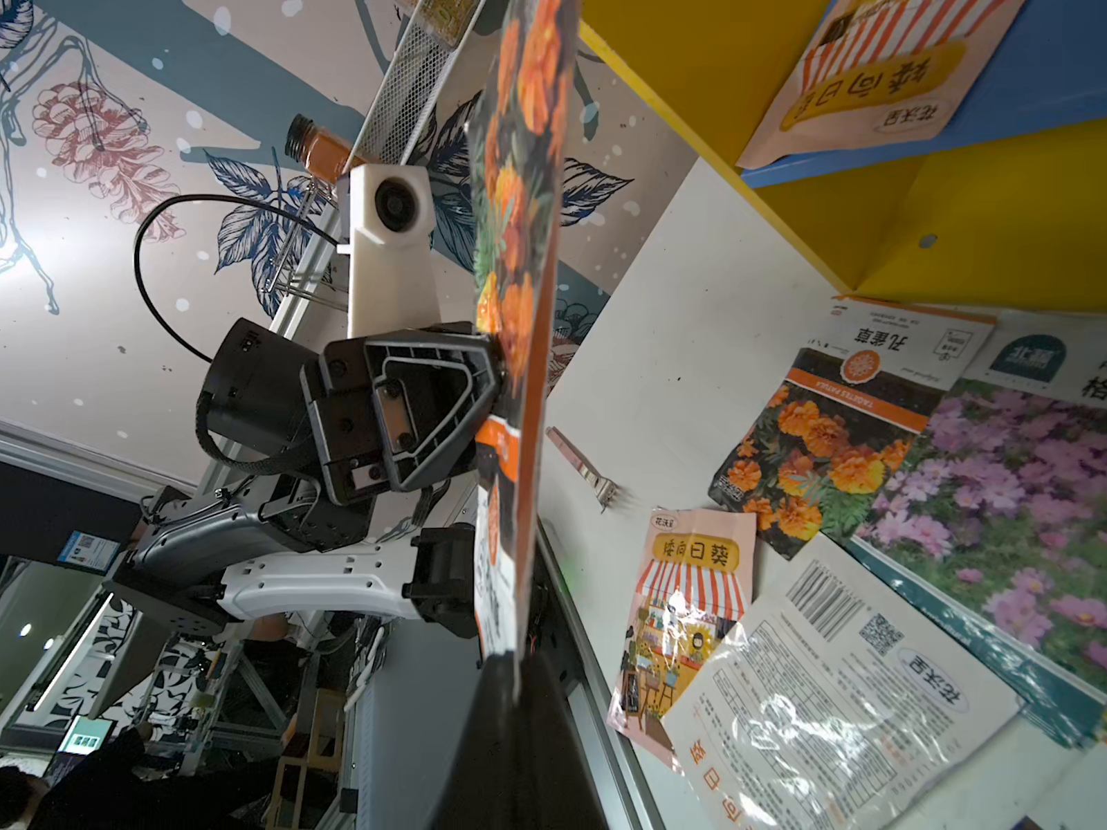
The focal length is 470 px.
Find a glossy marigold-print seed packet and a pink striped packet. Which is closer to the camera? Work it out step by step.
Glossy marigold-print seed packet: at (815, 459), depth ≈ 32.3 cm
Pink striped packet: at (893, 61), depth ≈ 21.7 cm
Compare the depths: 21.7 < 32.3
Answer: pink striped packet
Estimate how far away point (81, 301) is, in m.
0.587
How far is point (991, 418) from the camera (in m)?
0.250
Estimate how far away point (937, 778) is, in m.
0.219
